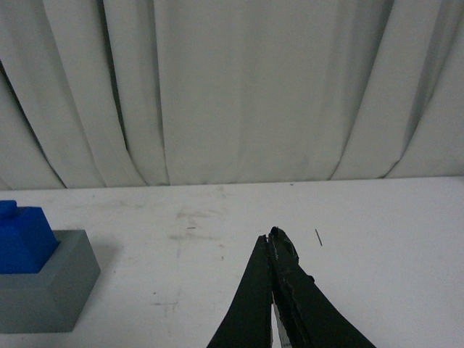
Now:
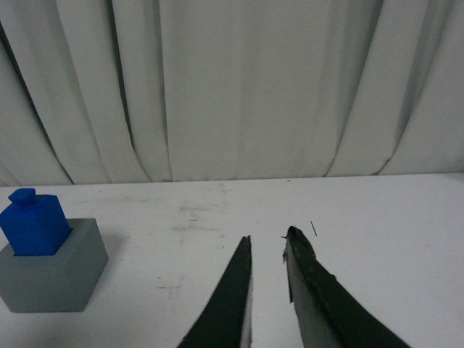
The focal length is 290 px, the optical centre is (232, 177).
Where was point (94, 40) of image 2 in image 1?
[83, 36]
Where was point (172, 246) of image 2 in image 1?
[169, 257]
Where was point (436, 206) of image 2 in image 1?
[448, 212]
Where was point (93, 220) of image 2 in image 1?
[83, 231]
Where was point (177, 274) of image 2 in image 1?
[173, 288]
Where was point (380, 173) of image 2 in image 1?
[387, 176]
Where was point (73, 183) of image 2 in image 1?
[65, 187]
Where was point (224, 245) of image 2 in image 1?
[224, 255]
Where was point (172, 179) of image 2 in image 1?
[169, 183]
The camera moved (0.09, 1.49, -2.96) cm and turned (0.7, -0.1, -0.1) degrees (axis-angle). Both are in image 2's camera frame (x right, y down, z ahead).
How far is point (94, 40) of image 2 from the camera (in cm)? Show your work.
In image 1: (83, 36)
Lens distortion: small
With the camera's turn undone = (83, 36) rotated by (-0.7, 0.1, 0.1) degrees = (85, 40)
Parallax in x = 85 - 94 = -9 px, too small to triangulate
Depth ≈ 43.1 cm
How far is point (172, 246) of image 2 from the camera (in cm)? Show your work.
In image 1: (169, 257)
Lens distortion: small
With the camera's turn undone = (169, 257) rotated by (-0.7, 0.1, 0.1) degrees = (169, 261)
Parallax in y = 261 - 246 = 15 px
Pixels from centre = 261 - 177 = 84 px
Depth = (focal length · move down - pixels from centre · move ahead) / parallax = (290 · 1.49 - 84 · (-2.96)) / 15 = (432.1 - (-248.64)) / 15 = 680.74 / 15 = 45.4 cm
